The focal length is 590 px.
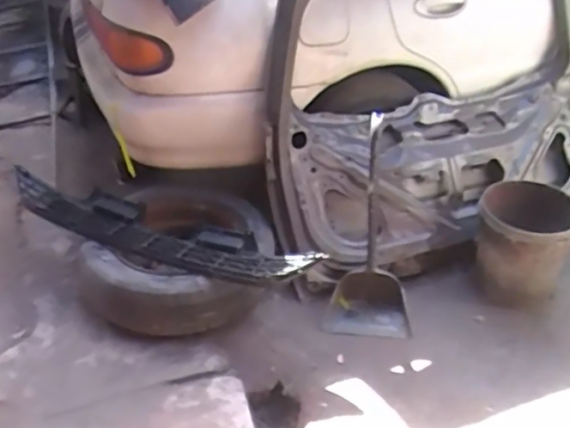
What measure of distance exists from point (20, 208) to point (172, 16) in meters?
1.019

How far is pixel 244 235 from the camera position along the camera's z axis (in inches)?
67.83

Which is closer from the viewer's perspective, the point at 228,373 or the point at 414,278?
the point at 228,373

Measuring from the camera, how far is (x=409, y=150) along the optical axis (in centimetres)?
187.0

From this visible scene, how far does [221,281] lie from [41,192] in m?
0.644

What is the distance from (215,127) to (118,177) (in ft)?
2.254

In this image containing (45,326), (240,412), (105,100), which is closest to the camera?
(240,412)

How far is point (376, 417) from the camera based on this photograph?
1.565 m

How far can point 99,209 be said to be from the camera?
73.30 inches

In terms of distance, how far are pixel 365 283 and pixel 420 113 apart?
0.630m

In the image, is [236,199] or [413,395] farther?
[236,199]

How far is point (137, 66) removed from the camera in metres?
1.773

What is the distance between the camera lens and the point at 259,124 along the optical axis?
6.068 feet

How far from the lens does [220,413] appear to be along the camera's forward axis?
1498 mm

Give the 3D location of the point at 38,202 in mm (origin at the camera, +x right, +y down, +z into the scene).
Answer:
(-745, -35, 1827)

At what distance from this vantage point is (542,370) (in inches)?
64.33

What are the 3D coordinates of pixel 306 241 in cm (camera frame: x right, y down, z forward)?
(6.7, 8.6, 187.2)

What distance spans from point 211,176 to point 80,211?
448 mm

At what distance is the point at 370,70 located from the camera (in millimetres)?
1953

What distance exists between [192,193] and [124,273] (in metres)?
0.444

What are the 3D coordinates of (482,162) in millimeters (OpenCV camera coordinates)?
(652, -171, 1918)

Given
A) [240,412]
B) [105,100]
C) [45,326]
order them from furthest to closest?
[105,100], [45,326], [240,412]

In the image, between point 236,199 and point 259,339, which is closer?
point 259,339
